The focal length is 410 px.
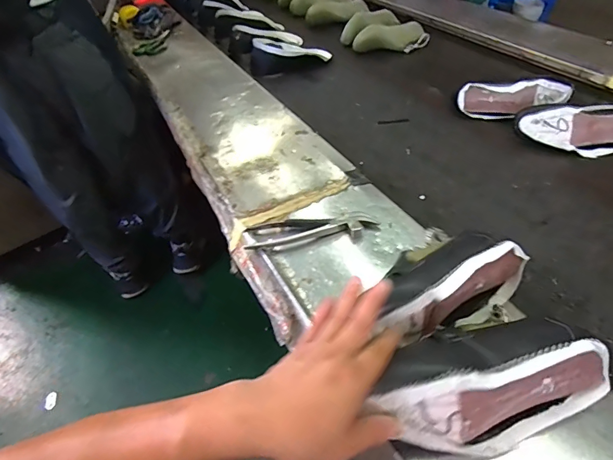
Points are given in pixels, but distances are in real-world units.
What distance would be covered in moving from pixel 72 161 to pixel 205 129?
1.572 ft

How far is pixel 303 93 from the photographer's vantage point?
104.0cm

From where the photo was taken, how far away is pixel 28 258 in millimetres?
1631

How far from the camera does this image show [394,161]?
79.4 cm

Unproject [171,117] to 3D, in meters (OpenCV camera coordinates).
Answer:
(-0.301, -0.251, 0.916)

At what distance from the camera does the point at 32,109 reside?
99.5 cm

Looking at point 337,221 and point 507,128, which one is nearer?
point 337,221

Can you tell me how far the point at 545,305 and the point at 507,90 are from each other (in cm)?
55.1

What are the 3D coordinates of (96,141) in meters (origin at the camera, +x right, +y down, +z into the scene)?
(-0.561, -0.237, 1.093)

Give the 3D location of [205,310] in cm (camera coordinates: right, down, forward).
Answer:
(-33.3, 26.6, 134.5)

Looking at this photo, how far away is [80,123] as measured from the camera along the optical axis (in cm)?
104.4

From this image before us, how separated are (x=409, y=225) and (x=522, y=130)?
38.0 centimetres

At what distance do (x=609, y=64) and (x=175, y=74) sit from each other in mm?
1181

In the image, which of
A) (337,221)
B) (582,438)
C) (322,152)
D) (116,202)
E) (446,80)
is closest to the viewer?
(582,438)

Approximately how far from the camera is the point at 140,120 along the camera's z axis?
3.775 feet

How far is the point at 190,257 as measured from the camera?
4.787ft

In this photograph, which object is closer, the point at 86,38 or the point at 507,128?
the point at 507,128

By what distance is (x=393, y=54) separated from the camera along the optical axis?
4.103 ft

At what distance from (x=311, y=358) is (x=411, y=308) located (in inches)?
4.77

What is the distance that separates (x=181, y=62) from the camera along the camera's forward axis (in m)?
1.174

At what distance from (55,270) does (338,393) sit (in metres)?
1.558

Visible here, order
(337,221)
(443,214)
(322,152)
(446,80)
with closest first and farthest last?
(337,221), (443,214), (322,152), (446,80)

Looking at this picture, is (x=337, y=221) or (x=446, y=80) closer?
(x=337, y=221)
